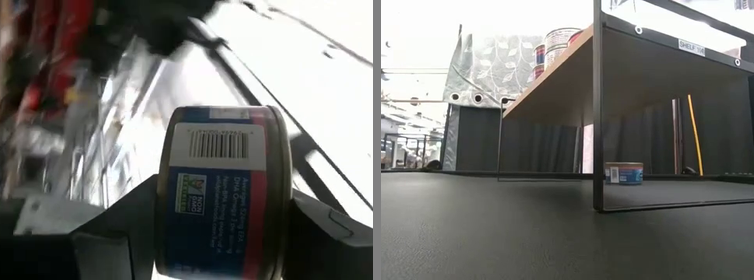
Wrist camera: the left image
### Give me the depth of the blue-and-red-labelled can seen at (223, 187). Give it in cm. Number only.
7.7

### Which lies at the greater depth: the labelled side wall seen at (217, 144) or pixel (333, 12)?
pixel (333, 12)

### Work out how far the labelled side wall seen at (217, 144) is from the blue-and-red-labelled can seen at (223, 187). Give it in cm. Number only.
1.4

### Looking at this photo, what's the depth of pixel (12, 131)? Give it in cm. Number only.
327.5

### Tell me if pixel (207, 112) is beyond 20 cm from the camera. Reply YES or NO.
NO.

